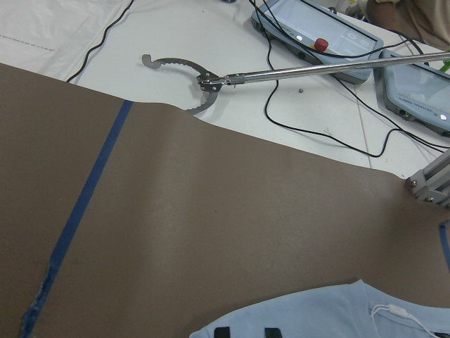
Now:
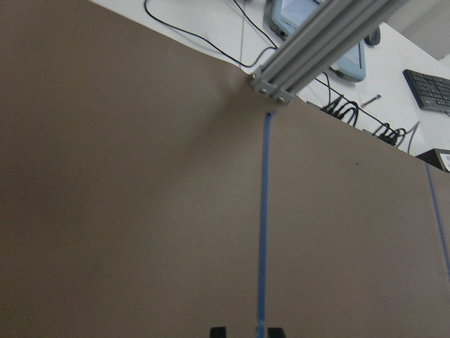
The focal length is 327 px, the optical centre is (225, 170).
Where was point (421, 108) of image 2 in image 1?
out of view
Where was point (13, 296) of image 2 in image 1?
out of view
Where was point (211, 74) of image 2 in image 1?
[367, 188]
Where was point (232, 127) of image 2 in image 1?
[408, 250]
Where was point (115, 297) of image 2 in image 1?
out of view
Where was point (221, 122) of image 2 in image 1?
[394, 246]
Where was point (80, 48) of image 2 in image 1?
[241, 189]
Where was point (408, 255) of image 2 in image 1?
out of view
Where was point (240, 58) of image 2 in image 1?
[366, 148]
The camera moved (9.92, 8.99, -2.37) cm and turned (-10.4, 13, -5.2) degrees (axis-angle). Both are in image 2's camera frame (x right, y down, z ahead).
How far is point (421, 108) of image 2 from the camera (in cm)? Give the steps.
In image 1: out of view, so can't triangulate
Estimated depth ~ 101.4 cm
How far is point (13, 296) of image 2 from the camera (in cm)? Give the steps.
In image 1: out of view, so can't triangulate
Estimated depth ~ 24.4 cm
